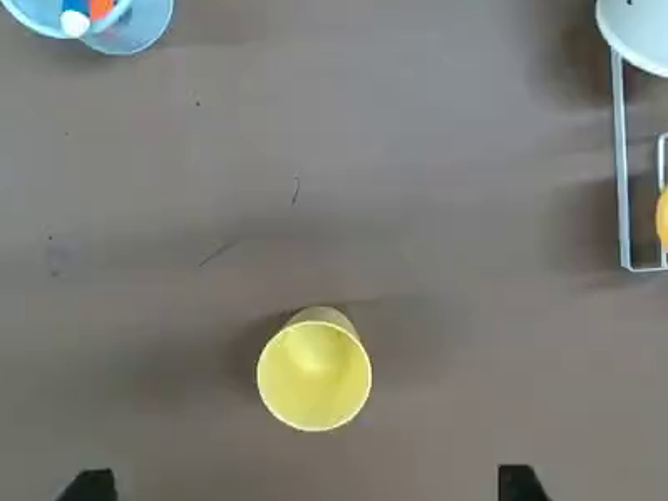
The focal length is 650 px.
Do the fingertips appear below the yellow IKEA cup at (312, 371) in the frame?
Yes.
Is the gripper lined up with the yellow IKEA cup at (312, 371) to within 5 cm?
no
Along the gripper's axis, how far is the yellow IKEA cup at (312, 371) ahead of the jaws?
It's 12.5 in.
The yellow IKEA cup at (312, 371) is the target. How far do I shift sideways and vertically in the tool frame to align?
It's 0.8 in to the left and 3.0 in down in the gripper's frame.
